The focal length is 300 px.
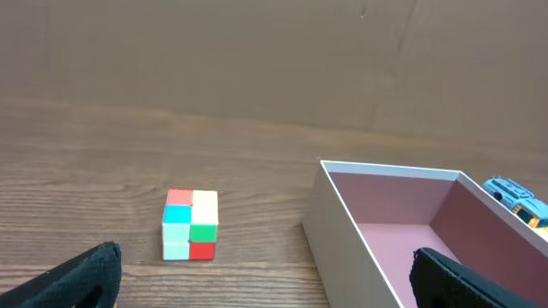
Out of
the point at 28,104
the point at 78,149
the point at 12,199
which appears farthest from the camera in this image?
the point at 28,104

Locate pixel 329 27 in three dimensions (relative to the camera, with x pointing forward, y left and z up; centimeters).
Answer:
(55.5, -10.4, 23.7)

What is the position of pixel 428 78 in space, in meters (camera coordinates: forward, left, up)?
(0.646, -0.333, 0.164)

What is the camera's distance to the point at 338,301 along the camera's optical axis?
0.859 feet

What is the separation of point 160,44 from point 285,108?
0.881ft

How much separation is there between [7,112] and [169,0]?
31.8cm

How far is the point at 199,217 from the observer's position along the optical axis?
0.277 metres

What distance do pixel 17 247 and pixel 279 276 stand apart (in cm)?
24.6

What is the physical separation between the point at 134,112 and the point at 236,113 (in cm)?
19.3

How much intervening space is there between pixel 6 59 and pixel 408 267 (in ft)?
2.256

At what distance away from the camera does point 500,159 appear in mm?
688

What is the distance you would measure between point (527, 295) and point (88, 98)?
2.241 feet

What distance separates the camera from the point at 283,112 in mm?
629

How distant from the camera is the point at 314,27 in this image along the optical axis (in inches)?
21.66

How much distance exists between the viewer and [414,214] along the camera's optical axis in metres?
0.391

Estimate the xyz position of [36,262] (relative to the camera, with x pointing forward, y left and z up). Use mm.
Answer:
(259, 212, -97)

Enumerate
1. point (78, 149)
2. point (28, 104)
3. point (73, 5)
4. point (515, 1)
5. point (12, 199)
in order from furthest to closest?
1. point (515, 1)
2. point (28, 104)
3. point (73, 5)
4. point (78, 149)
5. point (12, 199)

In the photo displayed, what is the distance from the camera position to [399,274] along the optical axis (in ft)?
1.073

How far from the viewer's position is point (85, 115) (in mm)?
504

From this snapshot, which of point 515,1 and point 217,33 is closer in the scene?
point 217,33

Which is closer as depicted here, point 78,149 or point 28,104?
point 78,149

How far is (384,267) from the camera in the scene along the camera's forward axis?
33.2cm

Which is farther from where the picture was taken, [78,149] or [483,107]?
[483,107]
